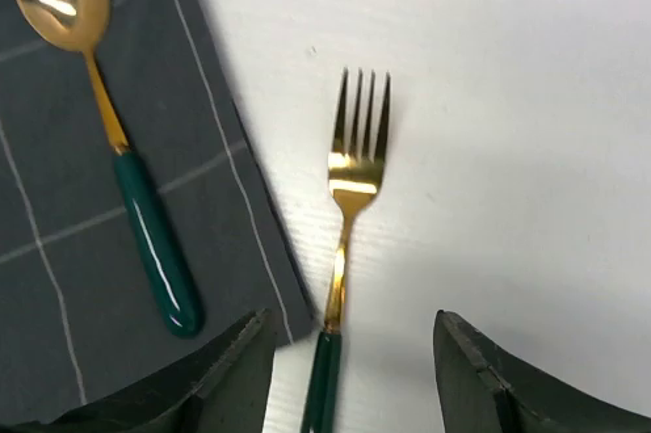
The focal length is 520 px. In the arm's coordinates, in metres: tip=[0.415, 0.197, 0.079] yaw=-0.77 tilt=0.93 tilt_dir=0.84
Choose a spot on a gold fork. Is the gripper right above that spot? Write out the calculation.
Gold fork: pixel (357, 171)
Going straight down, the gripper lands at: (362, 310)
Gap right in the picture ≈ -0.002 m
Gap up in the picture ≈ 0.059 m
Picture right, in the arm's axes = (cos(yaw), sin(yaw)) = (cos(-0.77), sin(-0.77)) = (0.718, -0.696)
Picture up, in the arm's axes = (-sin(yaw), cos(yaw)) = (0.696, 0.718)
Move = gap right × picture right + gap up × picture up = -0.002 × (0.718, -0.696) + 0.059 × (0.696, 0.718) = (0.040, 0.044) m
Goal = tip + move = (0.415, 0.197) + (0.040, 0.044) = (0.455, 0.241) m
Length of the move = √(0.040² + 0.044²) = 0.059 m
Lined up (within 0.02 m)? 0.059 ≥ 0.02, so no
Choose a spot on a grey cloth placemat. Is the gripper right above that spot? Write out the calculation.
Grey cloth placemat: pixel (47, 322)
Going straight down, the gripper lands at: (362, 310)
Gap right in the picture ≈ -0.139 m
Gap up in the picture ≈ -0.004 m
Picture right, in the arm's axes = (cos(yaw), sin(yaw)) = (cos(-0.77), sin(-0.77)) = (0.718, -0.696)
Picture up, in the arm's axes = (-sin(yaw), cos(yaw)) = (0.696, 0.718)
Move = gap right × picture right + gap up × picture up = -0.139 × (0.718, -0.696) + (-0.004) × (0.696, 0.718) = (-0.103, 0.094) m
Goal = tip + move = (0.415, 0.197) + (-0.103, 0.094) = (0.312, 0.291) m
Length of the move = √((-0.103)² + 0.094²) = 0.139 m
Lined up (within 0.02 m)? 0.139 ≥ 0.02, so no
